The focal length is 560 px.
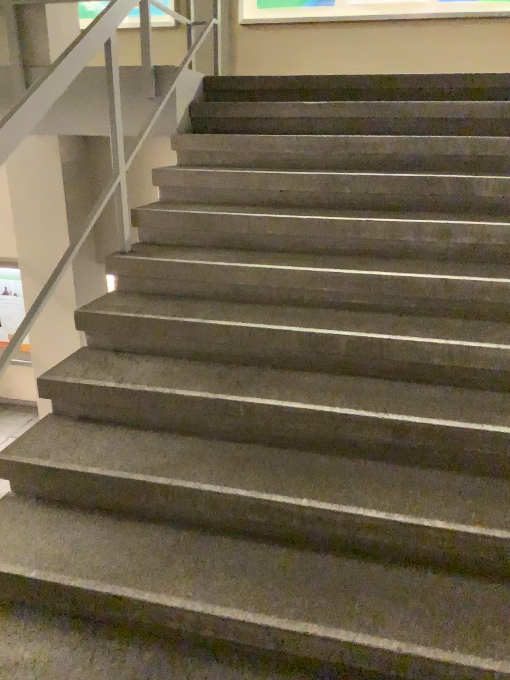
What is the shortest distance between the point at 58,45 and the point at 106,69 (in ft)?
4.32

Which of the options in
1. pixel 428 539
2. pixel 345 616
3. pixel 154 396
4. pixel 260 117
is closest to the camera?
pixel 345 616

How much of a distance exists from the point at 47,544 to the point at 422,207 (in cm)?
205

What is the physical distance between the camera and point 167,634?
1.57 meters

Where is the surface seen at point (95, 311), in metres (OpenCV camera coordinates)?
(-0.63, -0.09, 2.24)

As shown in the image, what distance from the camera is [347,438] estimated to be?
1843 mm

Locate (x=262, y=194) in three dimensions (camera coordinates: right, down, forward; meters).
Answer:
(0.04, -0.67, 2.73)

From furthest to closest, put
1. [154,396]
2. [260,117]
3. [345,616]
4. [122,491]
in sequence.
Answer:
1. [260,117]
2. [154,396]
3. [122,491]
4. [345,616]

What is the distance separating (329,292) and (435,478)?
854 millimetres

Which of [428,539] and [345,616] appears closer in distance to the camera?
[345,616]

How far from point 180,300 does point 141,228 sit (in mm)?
515

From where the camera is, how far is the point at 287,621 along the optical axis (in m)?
1.42

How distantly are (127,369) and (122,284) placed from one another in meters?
0.50

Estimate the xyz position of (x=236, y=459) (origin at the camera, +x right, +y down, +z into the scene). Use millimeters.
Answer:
(-57, 413, 1826)

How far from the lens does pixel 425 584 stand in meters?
1.53

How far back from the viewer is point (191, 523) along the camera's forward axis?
1.75 meters

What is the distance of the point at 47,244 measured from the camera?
136 inches

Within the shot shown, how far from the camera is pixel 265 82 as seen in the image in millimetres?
3336

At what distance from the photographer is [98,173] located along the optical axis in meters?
3.58

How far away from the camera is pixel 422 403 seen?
1876 mm

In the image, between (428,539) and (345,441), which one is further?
(345,441)

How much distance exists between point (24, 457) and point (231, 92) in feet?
8.00

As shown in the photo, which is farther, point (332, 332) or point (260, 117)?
point (260, 117)
